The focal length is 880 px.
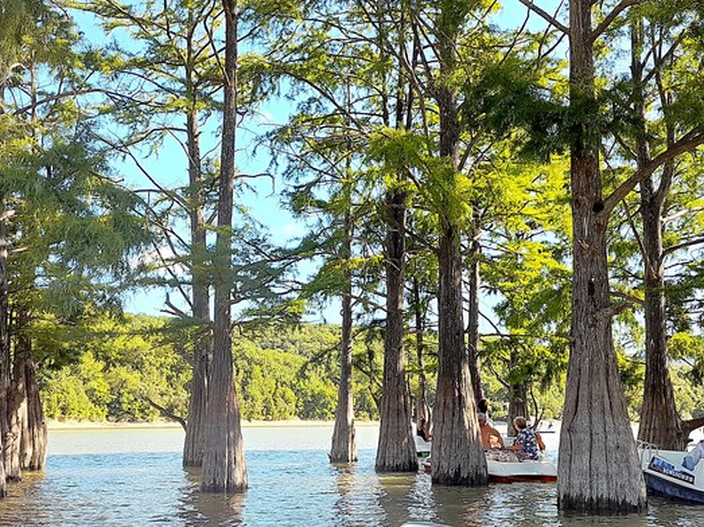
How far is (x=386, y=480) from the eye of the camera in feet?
72.7

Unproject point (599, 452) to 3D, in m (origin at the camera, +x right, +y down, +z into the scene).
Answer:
(3.95, 3.02, 13.97)

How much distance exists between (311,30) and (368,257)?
24.0ft

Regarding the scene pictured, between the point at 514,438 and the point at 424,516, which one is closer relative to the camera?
the point at 424,516

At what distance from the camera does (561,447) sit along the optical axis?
47.6 ft

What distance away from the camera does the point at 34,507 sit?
16498 mm

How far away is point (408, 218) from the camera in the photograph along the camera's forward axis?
2683 centimetres

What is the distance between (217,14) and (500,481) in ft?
47.2

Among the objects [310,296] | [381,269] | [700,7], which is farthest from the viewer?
[381,269]

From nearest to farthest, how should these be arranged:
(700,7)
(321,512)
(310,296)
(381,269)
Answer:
(700,7) < (321,512) < (310,296) < (381,269)

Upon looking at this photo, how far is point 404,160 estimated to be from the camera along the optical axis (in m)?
18.2

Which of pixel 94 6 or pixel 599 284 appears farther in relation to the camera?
pixel 94 6

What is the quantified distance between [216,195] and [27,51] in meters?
7.56

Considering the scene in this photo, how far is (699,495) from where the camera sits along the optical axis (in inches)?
618

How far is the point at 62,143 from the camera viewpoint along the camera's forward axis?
564 inches

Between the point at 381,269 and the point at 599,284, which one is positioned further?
the point at 381,269

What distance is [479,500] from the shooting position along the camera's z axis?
16.9m

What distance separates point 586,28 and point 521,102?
103 inches

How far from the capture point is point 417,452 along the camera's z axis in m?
27.9

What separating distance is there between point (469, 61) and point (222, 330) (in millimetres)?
8555

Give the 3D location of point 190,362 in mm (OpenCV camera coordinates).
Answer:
(-4681, 2869, 25501)

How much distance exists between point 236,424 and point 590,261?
7336mm

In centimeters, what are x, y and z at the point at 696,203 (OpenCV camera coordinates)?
(890, -155, 2258)
